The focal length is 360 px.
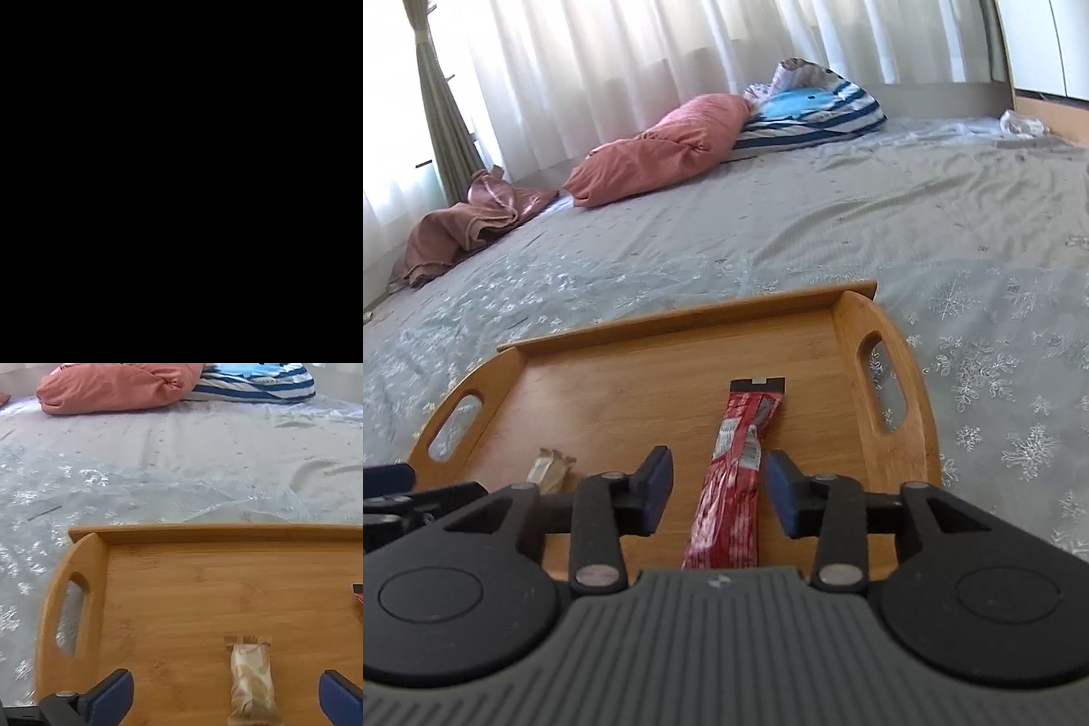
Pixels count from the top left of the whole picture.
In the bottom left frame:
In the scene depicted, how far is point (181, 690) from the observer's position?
0.221 m

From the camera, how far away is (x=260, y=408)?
1106 mm

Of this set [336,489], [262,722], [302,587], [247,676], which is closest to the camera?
[262,722]

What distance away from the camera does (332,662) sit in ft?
0.783

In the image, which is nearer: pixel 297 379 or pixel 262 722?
pixel 262 722

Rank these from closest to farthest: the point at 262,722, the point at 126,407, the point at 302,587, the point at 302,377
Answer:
1. the point at 262,722
2. the point at 302,587
3. the point at 126,407
4. the point at 302,377

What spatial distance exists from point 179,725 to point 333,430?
3.041 feet

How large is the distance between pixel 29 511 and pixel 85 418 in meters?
0.593

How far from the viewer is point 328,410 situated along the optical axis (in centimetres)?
116.6

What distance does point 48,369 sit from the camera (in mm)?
1430

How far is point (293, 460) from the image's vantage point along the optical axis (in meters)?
0.650

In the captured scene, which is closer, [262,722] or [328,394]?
[262,722]

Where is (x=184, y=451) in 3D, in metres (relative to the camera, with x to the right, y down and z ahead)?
(0.002, -0.175, 0.671)

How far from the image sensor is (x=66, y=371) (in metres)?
1.008

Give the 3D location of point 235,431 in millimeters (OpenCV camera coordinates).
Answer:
(121, -270, 824)

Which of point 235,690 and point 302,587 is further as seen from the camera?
point 302,587

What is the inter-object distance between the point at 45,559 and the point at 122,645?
0.460ft

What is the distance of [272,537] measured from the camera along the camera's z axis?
376 millimetres

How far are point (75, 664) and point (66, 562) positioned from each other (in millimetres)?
93

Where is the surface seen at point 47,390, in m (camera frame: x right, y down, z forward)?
(-0.418, -0.477, 0.983)

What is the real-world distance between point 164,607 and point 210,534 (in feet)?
0.356

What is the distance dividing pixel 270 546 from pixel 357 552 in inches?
3.97

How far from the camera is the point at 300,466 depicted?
612 millimetres
